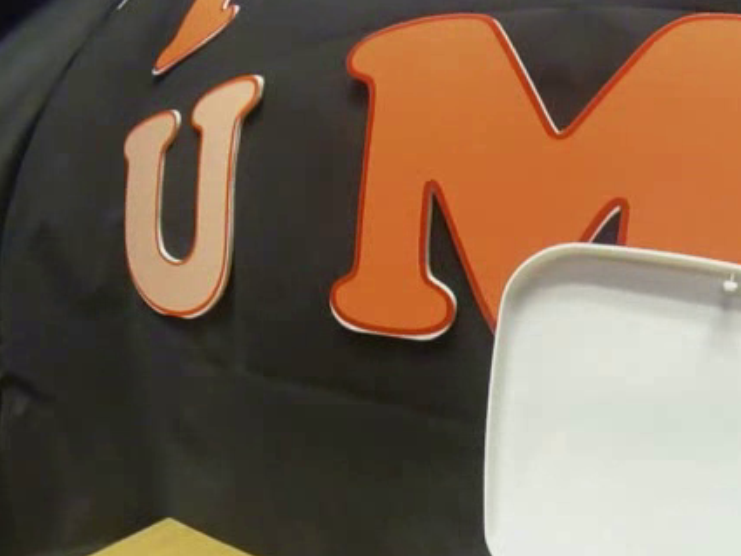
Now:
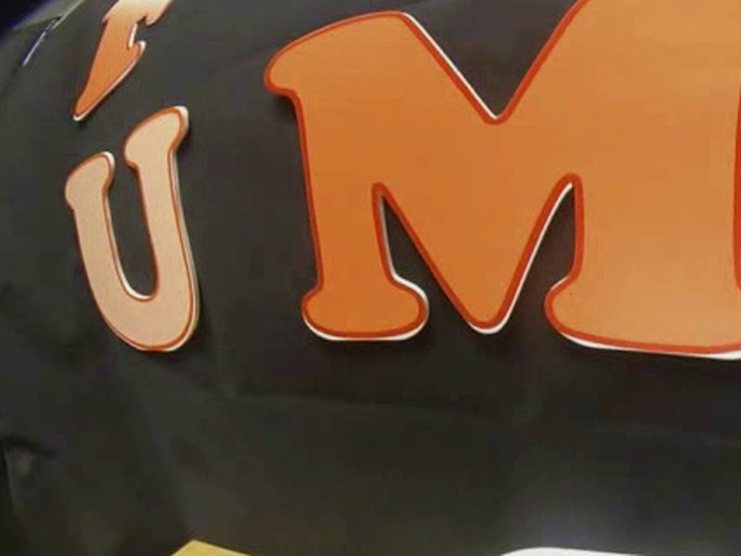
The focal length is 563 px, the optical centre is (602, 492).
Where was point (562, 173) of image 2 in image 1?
[612, 195]
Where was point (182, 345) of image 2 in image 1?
[202, 315]
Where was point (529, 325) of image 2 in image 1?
hidden
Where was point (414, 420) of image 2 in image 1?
[416, 425]
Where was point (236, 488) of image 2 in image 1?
[224, 471]
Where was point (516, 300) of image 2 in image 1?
hidden
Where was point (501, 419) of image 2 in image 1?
hidden
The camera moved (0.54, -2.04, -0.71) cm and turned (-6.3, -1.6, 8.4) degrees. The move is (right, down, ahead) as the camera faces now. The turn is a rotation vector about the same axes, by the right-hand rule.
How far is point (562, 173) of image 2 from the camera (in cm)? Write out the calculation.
In image 1: (612, 195)
Lens distortion: too large to triangulate
Depth by eye ≈ 27.5 cm
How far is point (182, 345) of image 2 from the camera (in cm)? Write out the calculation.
In image 1: (202, 315)
Lens distortion: too large to triangulate
Depth by eye ≈ 43.5 cm
